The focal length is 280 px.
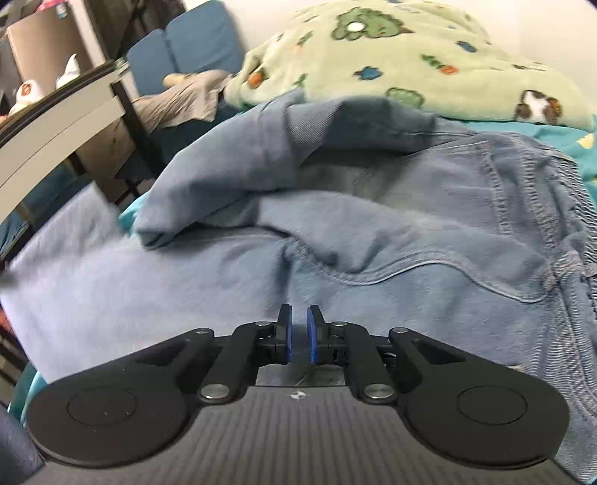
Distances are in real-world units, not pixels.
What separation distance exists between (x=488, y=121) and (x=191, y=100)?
0.874 meters

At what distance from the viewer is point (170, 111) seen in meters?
0.839

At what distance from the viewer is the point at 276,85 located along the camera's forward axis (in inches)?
22.70

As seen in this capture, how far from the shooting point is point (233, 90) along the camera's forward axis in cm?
62.1

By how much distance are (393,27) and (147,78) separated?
1209 mm

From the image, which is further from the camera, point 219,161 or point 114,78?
point 114,78

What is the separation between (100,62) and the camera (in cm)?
122.2

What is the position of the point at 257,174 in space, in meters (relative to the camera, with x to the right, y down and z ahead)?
(-0.032, -0.052, 0.205)

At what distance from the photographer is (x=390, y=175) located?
250 millimetres

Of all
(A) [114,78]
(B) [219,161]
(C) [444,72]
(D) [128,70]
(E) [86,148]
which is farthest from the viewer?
(D) [128,70]

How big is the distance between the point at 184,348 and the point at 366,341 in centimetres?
5.7

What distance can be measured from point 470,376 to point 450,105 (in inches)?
18.94

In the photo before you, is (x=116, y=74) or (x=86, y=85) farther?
(x=116, y=74)

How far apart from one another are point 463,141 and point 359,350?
260 millimetres

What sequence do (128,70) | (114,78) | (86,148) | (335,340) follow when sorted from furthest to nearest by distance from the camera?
1. (128,70)
2. (86,148)
3. (114,78)
4. (335,340)

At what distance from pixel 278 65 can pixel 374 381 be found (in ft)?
2.287

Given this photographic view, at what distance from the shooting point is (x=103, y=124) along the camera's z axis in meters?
0.590

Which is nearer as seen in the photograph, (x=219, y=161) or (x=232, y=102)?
(x=219, y=161)

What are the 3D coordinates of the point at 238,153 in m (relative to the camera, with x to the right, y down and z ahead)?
(-0.047, -0.069, 0.203)

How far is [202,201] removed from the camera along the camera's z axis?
0.659 feet

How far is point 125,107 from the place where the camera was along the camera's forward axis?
25.43 inches

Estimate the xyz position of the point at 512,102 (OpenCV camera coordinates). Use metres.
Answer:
(0.361, -0.241, 0.323)

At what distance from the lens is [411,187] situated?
0.239 m
